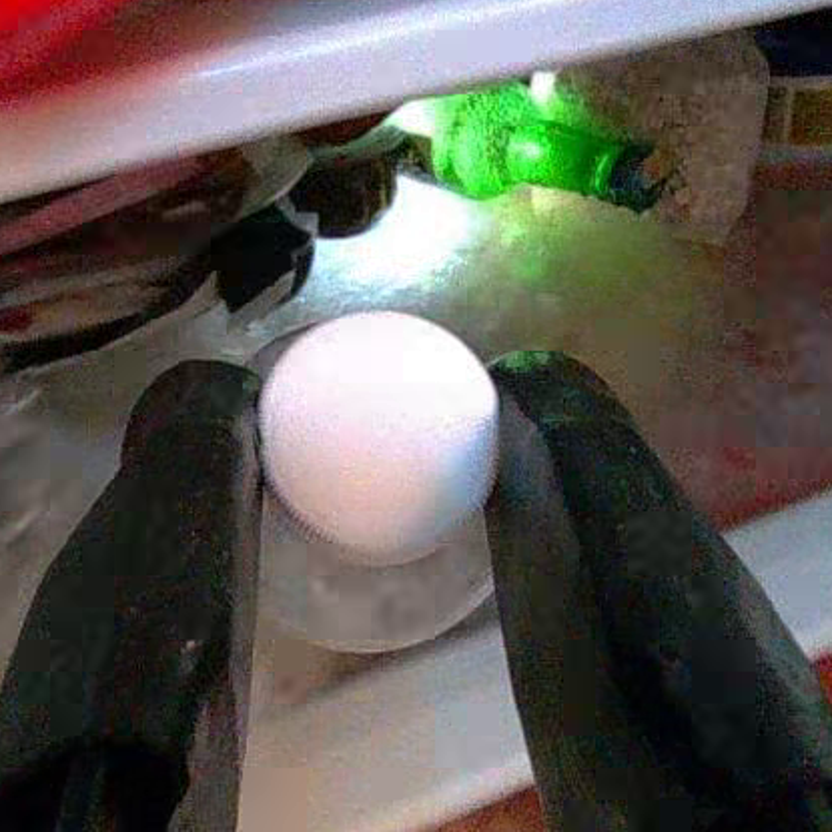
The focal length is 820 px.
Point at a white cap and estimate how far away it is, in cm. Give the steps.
Location: (379, 405)
Edge pixels: (377, 313), (377, 562)
Span in the image = 562 − 313 = 249 px
True span ≈ 2.8 cm
Distance = focal length × true span ÷ span in the image = 820 × 2.8 ÷ 249 = 9.2 cm
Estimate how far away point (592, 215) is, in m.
0.369
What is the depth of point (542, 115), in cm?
39.3
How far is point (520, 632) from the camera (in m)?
0.083
